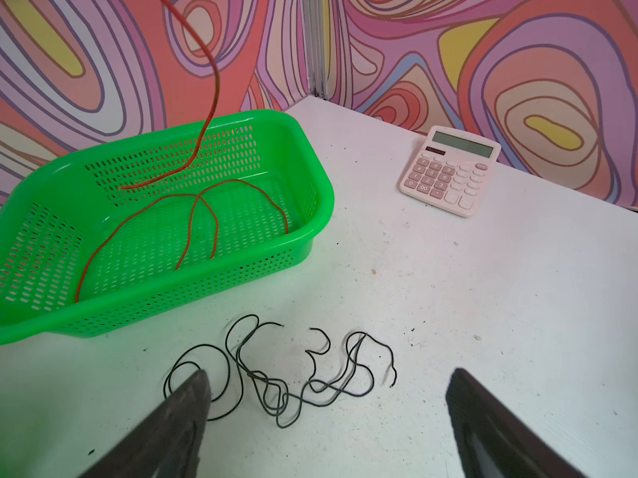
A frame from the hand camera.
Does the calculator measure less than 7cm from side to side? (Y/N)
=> N.
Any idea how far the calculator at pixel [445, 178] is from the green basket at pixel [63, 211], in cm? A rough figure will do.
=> The direct distance between the calculator at pixel [445, 178] and the green basket at pixel [63, 211] works out to 57cm.
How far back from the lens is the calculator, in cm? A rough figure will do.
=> The depth of the calculator is 43cm.
